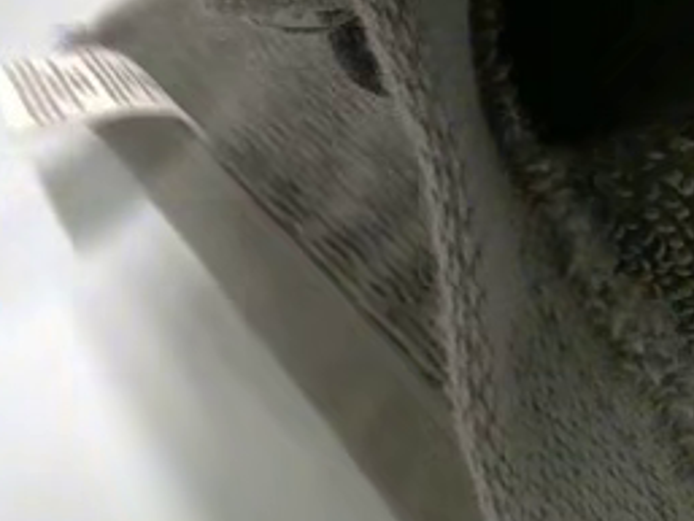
Question: Estimate depth: point (17, 400). Tell me briefly.
Answer: It's 10.4 inches away.

Question: In three-dimensional space, how far apart are point (101, 373) and point (101, 400)? Tell me briefly.
Answer: That's roughly 0.3 inches.

Question: Estimate depth: point (76, 417). Tell me briefly.
Answer: 9.8 inches, roughly.

Question: depth of point (101, 400)
Tell me briefly.
Answer: Maybe 9.7 inches.

